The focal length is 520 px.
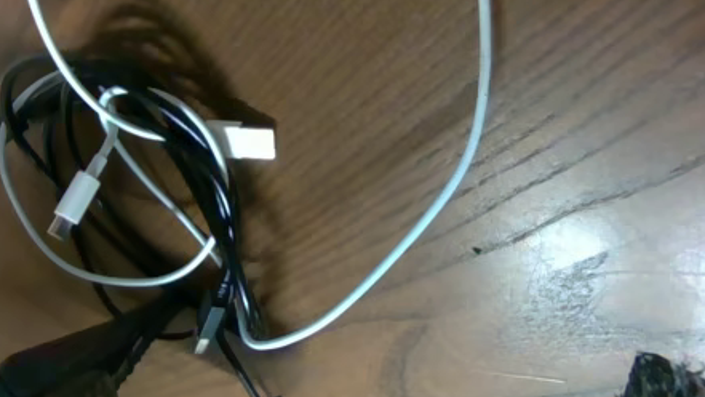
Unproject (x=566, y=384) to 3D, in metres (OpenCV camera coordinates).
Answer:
(0.081, 0.071, 0.191)

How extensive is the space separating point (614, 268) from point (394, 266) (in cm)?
7.8

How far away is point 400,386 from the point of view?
0.760 feet

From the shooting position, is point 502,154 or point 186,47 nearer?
point 502,154

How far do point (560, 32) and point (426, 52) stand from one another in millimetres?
38

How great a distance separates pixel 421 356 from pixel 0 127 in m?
0.219

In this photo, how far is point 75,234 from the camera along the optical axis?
285 millimetres

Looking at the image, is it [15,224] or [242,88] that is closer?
[242,88]

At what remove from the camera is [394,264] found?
0.201 meters

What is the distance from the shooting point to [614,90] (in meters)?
0.142

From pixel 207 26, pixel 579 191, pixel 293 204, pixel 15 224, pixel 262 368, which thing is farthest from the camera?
pixel 15 224

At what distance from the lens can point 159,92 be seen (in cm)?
20.0

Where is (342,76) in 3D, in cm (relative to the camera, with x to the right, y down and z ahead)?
(-0.3, -4.0, 17.5)

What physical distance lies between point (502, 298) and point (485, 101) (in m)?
0.074

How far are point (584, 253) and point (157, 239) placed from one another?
0.643ft

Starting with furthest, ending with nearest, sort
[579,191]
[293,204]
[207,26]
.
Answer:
[293,204]
[207,26]
[579,191]

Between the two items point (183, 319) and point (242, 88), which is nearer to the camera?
point (242, 88)

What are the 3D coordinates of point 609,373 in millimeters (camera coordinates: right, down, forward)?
(93, 63, 181)

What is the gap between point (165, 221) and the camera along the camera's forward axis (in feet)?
0.817

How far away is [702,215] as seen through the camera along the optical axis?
145 millimetres

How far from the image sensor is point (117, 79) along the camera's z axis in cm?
19.9

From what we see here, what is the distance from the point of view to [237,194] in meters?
0.218

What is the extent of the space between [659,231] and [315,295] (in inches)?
5.35
